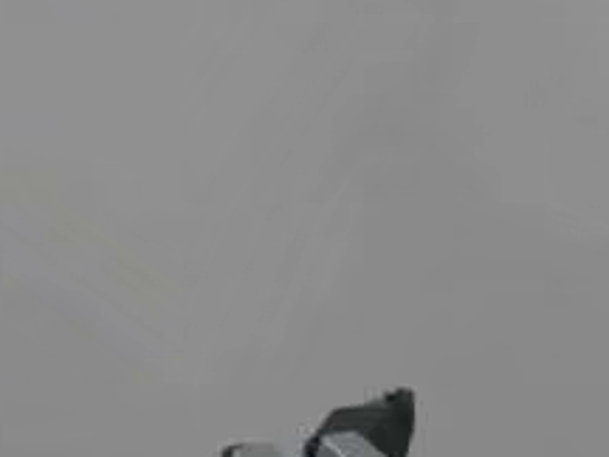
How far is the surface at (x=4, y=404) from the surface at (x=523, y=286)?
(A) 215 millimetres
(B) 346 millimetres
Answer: B
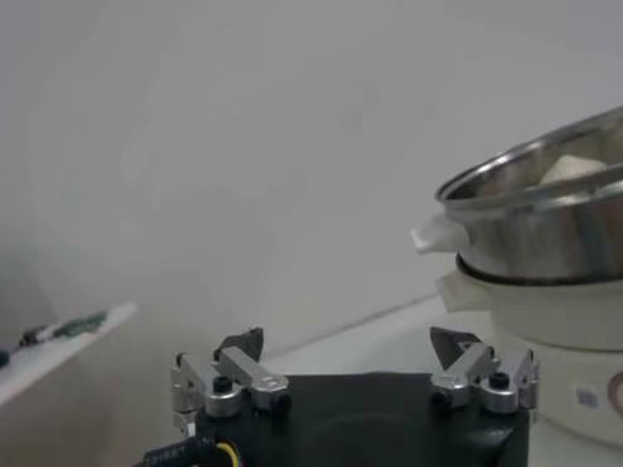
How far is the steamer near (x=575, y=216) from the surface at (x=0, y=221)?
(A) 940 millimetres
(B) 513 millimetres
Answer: A
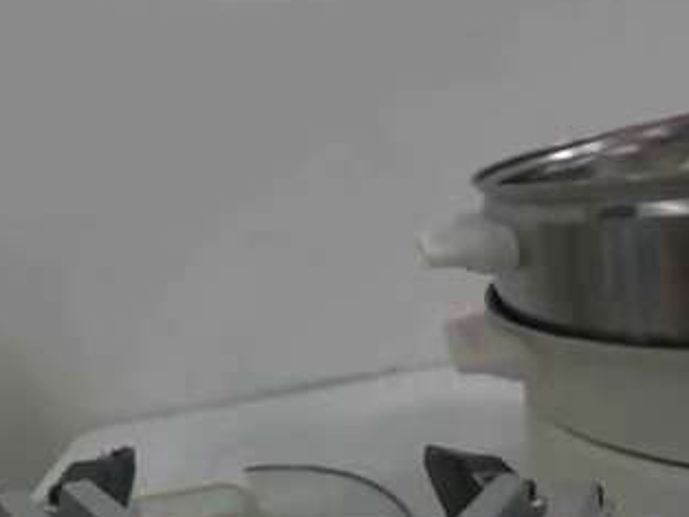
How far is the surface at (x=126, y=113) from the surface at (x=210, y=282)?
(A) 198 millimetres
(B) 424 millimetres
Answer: A
